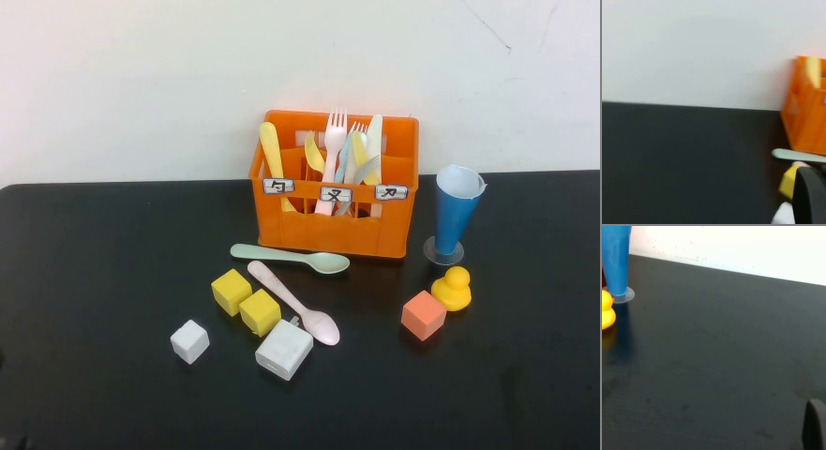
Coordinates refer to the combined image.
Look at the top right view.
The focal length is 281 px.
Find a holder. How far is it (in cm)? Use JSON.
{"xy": [811, 121], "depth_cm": 45.3}
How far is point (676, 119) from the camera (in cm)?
53.7
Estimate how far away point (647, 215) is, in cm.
35.7
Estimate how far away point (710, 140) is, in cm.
49.6
